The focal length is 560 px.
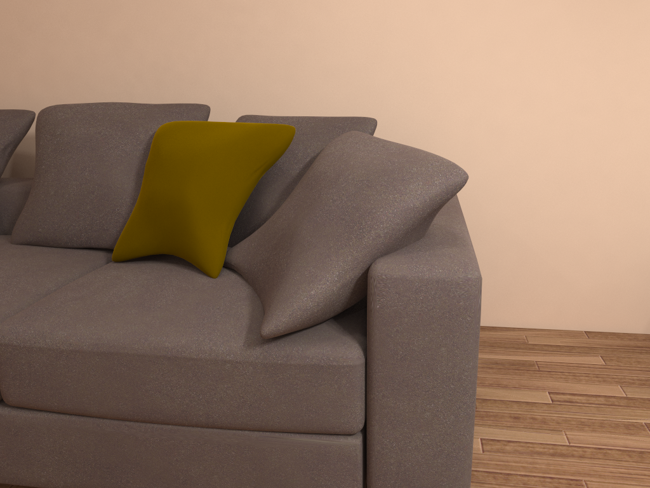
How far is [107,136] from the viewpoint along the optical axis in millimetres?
2183

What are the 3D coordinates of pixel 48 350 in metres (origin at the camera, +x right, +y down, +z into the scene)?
(-0.73, 0.28, 1.48)

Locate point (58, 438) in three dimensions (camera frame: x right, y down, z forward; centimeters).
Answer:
(-74, 54, 156)

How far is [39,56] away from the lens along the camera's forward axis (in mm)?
2796

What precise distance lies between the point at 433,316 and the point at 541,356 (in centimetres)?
141

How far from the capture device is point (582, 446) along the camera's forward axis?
1.85 m

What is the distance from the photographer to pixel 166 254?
2122mm

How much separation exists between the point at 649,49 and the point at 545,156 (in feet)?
1.90

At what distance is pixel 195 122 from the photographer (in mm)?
2047

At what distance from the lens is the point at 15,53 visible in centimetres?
281

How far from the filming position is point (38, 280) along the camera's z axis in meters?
1.85

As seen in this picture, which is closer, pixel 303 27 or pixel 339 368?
pixel 339 368

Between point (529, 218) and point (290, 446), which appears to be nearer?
point (290, 446)

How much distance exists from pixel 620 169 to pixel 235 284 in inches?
71.6

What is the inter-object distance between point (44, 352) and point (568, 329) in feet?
7.51

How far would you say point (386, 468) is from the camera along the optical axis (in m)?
1.42

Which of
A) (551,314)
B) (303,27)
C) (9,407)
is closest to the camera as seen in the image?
(9,407)

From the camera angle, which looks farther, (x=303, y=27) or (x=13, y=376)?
(x=303, y=27)

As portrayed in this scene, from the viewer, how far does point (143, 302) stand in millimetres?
1616

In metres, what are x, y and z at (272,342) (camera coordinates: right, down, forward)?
(-0.13, 0.24, 1.40)

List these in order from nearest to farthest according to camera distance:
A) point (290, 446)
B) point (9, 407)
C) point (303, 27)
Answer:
point (290, 446) → point (9, 407) → point (303, 27)

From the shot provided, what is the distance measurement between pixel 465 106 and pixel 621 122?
0.67 m

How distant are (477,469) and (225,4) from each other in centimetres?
219
